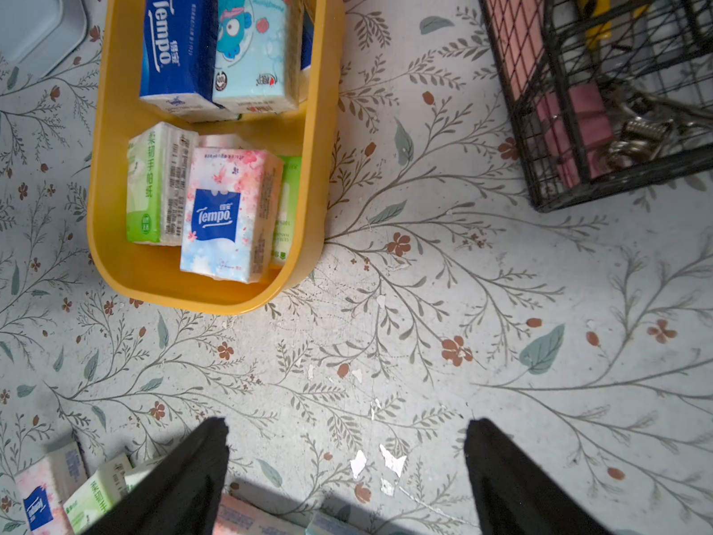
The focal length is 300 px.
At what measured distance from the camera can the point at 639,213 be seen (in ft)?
0.591

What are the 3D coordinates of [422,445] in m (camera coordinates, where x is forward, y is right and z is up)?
(0.208, 0.045, -0.113)

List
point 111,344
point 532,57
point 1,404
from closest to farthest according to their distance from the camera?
point 532,57, point 111,344, point 1,404

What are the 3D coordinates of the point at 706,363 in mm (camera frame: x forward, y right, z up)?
(171, 193, -49)

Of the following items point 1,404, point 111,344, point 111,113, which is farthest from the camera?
point 1,404

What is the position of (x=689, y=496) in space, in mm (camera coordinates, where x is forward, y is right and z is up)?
(172, 183, -117)

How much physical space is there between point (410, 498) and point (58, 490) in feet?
1.001

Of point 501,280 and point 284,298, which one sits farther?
point 284,298

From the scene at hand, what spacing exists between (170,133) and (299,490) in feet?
0.833

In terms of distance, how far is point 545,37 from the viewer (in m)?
0.125

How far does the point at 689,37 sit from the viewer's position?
0.170 meters

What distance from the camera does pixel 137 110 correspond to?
0.219m

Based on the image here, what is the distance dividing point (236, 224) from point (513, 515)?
169mm

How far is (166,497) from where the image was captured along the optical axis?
62mm

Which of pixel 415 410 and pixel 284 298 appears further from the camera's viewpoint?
pixel 284 298

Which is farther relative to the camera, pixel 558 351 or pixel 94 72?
pixel 94 72

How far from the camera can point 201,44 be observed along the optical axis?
0.631 feet

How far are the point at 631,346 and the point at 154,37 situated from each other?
1.146 ft

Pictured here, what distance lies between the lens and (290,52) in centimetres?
18.3

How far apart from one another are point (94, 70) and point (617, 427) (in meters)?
0.517

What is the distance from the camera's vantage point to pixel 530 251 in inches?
7.64

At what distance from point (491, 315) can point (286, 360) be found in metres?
0.153

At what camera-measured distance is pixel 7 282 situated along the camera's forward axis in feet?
1.069
